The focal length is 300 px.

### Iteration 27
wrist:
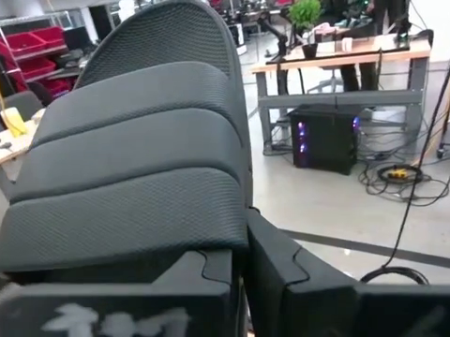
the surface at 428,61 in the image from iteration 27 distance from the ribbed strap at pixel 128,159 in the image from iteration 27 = 2.58 meters
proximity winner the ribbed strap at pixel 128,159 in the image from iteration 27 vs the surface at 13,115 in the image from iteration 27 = The ribbed strap at pixel 128,159 in the image from iteration 27

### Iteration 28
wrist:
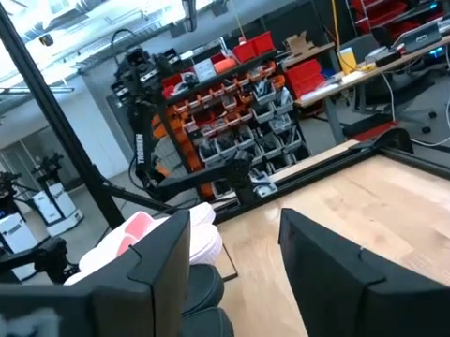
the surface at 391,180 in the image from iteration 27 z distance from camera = 2.18 meters
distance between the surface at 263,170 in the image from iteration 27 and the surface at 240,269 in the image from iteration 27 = 2.57 meters
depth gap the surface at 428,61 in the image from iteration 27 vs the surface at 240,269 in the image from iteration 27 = 2.04 meters
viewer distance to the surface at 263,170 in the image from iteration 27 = 2.63 meters
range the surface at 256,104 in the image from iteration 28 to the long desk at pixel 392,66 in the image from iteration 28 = 1.04 meters
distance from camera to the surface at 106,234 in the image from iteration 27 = 0.09 meters
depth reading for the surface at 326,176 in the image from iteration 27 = 2.37 meters
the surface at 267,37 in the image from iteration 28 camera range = 2.34 meters
